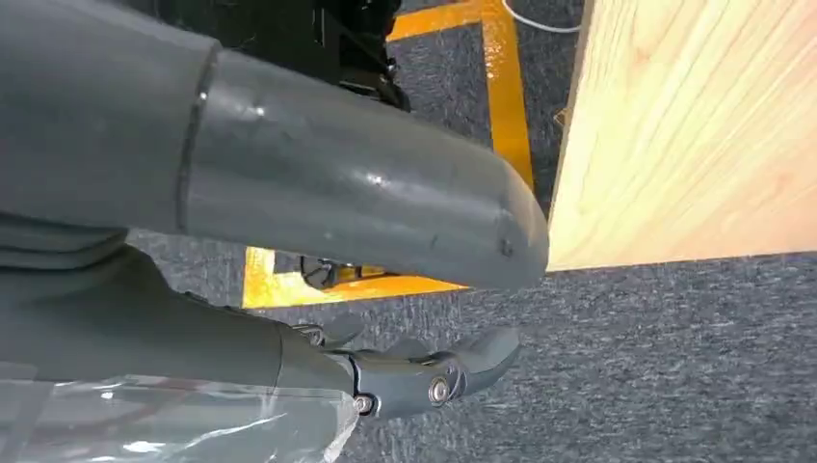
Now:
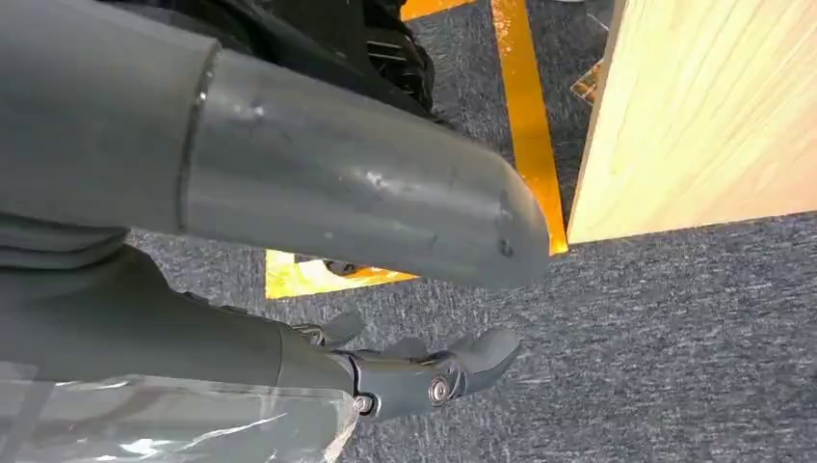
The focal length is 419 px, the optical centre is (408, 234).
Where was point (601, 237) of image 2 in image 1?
[574, 267]
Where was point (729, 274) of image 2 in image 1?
[695, 310]
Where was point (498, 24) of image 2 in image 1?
[488, 49]
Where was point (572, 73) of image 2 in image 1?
[557, 103]
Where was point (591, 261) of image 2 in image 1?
[563, 290]
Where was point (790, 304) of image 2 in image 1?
[750, 343]
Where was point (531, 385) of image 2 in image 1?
[498, 409]
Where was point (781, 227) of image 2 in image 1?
[746, 267]
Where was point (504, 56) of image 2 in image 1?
[491, 81]
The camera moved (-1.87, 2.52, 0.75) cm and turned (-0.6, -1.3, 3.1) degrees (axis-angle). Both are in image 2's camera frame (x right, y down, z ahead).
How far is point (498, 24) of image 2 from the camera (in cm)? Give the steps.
Same point in image 1: (488, 49)
Lens distortion: small
With the camera's turn undone = (488, 49) rotated by (0.6, 1.3, -3.1) degrees = (488, 39)
Shift in y = 39 − 24 = 15 px
Pixels from centre = 39 − 234 = -195 px
Depth = (focal length × move down − pixels from centre × move ahead) / shift = (419 × 2.52 − (-195) × 0.75) / 15 = (1055.88 − (-146.25)) / 15 = 1202.13 / 15 = 80.1 cm
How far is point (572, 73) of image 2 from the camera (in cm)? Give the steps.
Same point in image 1: (557, 103)
Lens distortion: small
With the camera's turn undone = (557, 103) rotated by (0.6, 1.3, -3.1) degrees = (561, 89)
Shift in y = 89 − 73 = 16 px
Pixels from centre = 89 − 234 = -145 px
Depth = (focal length × move down − pixels from centre × move ahead) / shift = (419 × 2.52 − (-145) × 0.75) / 16 = (1055.88 − (-108.75)) / 16 = 1164.63 / 16 = 72.8 cm
